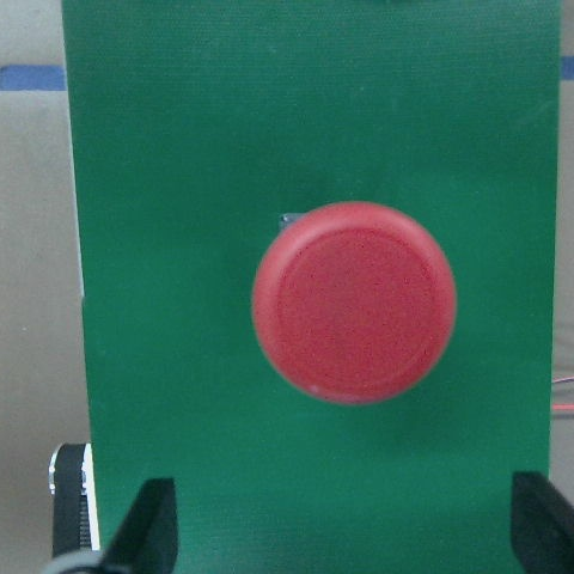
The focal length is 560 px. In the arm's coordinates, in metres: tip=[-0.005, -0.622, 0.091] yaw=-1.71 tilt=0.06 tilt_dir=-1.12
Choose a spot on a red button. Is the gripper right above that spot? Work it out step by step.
Red button: at (356, 292)
Where the gripper would land: (332, 459)
Offset right in the picture ~ 0.003 m
Offset up in the picture ~ 0.058 m
Picture right, in the arm's axes = (cos(yaw), sin(yaw)) = (cos(-1.71), sin(-1.71)) = (-0.139, -0.990)
Picture up, in the arm's axes = (-sin(yaw), cos(yaw)) = (0.990, -0.139)
Move = offset right * picture right + offset up * picture up = 0.003 * (-0.139, -0.990) + 0.058 * (0.990, -0.139) = (0.057, -0.011) m
New position = tip + move = (-0.005, -0.622) + (0.057, -0.011) = (0.052, -0.633) m
Distance to move = sqrt(0.057**2 + (-0.011)**2) = 0.058 m
Lined up (within 0.02 m)? 0.058 >= 0.02, so no
